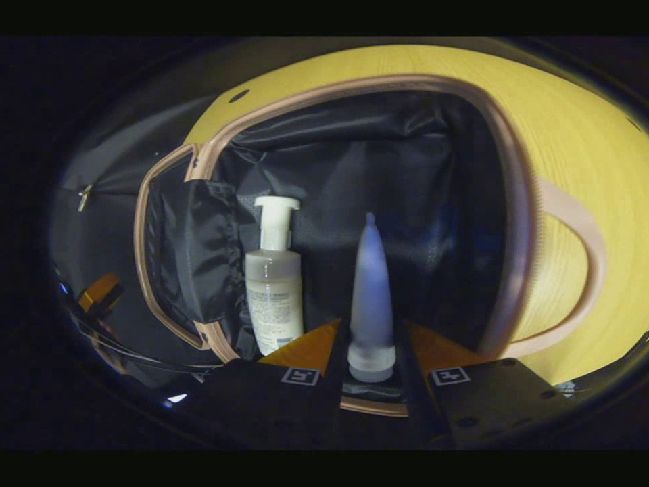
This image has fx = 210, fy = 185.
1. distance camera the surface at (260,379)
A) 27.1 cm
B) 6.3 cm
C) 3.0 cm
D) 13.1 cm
B)
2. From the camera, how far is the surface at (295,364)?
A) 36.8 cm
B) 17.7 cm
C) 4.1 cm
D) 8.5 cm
D)
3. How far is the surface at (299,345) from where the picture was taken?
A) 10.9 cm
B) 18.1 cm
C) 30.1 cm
A)
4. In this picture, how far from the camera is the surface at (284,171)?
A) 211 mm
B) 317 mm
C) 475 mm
A)
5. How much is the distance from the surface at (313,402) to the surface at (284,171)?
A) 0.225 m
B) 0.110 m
A)
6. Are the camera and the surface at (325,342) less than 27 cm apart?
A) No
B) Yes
B)
